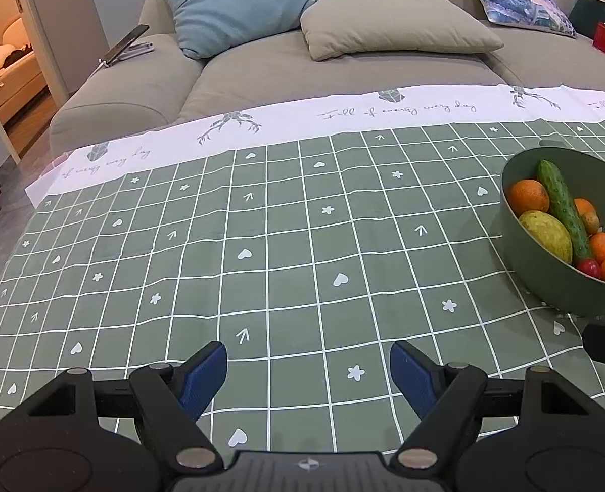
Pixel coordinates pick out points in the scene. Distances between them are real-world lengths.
Based on this photo, what's the distance between the spot at pixel column 369, row 258 and the spot at pixel column 350, row 425? approximately 16.9 centimeters
How far back from the lens is the spot at pixel column 152, row 347? approximately 32.9 centimeters
What's nearer the camera in this picture, the spot at pixel column 369, row 258 or the spot at pixel column 583, row 368? the spot at pixel column 583, row 368
